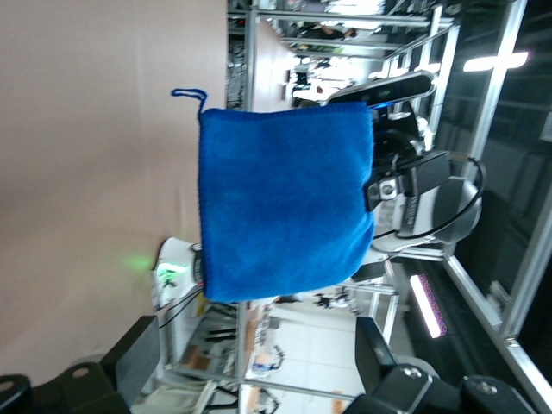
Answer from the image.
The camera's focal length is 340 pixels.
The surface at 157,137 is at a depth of 95.4 cm.
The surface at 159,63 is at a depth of 91.4 cm.
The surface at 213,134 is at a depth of 22.5 cm.
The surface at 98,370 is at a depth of 10.9 cm.
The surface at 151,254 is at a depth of 99.6 cm.
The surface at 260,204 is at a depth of 23.3 cm.
